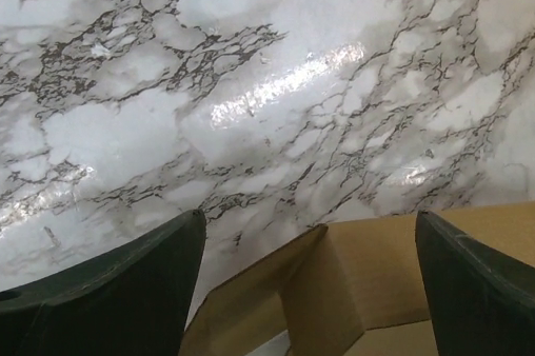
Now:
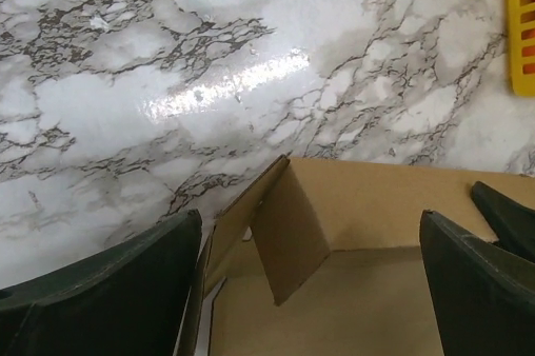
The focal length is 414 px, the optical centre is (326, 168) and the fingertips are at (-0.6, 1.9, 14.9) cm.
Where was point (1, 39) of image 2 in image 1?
[6, 79]
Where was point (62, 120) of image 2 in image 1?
[71, 153]
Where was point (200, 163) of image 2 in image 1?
[215, 184]
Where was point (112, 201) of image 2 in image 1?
[127, 231]
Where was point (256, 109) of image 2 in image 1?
[271, 121]
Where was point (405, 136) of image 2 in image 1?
[445, 134]
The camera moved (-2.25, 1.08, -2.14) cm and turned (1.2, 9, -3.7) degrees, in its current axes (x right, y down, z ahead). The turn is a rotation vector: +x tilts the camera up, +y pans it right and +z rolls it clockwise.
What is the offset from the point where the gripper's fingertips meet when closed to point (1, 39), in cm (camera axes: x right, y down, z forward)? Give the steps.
Same point in image 1: (6, 79)
Lens distortion: small
Corrected for the turn = (6, 79) rotated by (-1.2, -9, 3.7) degrees = (-103, 50)
Shift in x = -103 - 1 = -104 px
Pixels from centre = -103 - 326 = -429 px
Depth = (focal length * move right - pixels from centre * move ahead) / shift = (414 * (-2.25) - (-429) * (-2.14)) / (-104) = (-931.5 - 918.06) / (-104) = -1849.56 / (-104) = 17.8 cm
Right of the camera: about -14.2 cm
Down from the camera: about -5.6 cm
From the fingertips = (right, down, depth) - fingertips = (-14.2, -5.6, 17.8) - (-0.6, 1.9, 14.9) = (-13.6, -7.5, 2.9) cm
Would closing now pinch that exact spot? no
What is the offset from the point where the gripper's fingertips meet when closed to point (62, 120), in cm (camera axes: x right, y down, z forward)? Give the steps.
Same point in image 1: (71, 153)
Lens distortion: small
Corrected for the turn = (71, 153) rotated by (-1.2, -9, 3.7) degrees = (-27, 140)
Shift in x = -27 - 62 = -89 px
Pixels from centre = -27 - 326 = -353 px
Depth = (focal length * move right - pixels from centre * move ahead) / shift = (414 * (-2.25) - (-353) * (-2.14)) / (-89) = (-931.5 - 755.42) / (-89) = -1686.92 / (-89) = 19.0 cm
Right of the camera: about -12.3 cm
Down from the camera: about -2.2 cm
From the fingertips = (right, down, depth) - fingertips = (-12.3, -2.2, 19.0) - (-0.6, 1.9, 14.9) = (-11.7, -4.1, 4.1) cm
Would closing now pinch that exact spot? no
